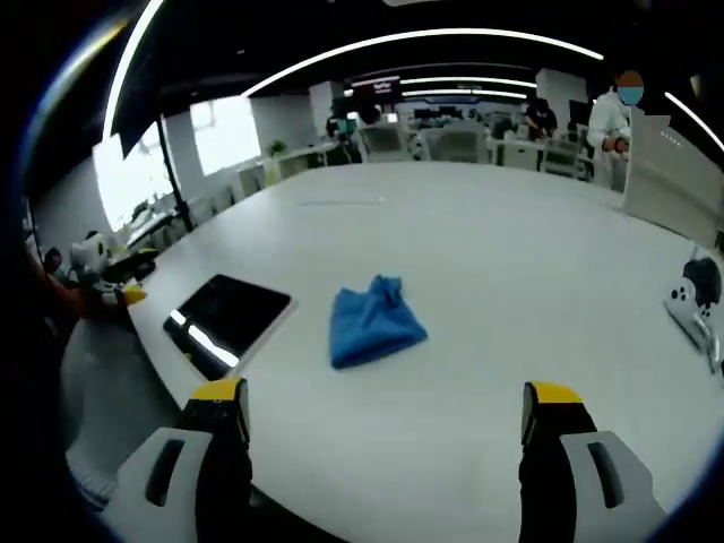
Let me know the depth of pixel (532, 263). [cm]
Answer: Around 34.3 centimeters.
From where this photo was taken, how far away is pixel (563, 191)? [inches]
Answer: Around 28.5 inches.
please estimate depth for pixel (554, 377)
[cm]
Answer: Around 17.9 centimeters.
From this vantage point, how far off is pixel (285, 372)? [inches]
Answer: Around 8.8 inches.
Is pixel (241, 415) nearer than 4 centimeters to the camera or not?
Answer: No.
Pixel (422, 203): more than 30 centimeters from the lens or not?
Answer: Yes.
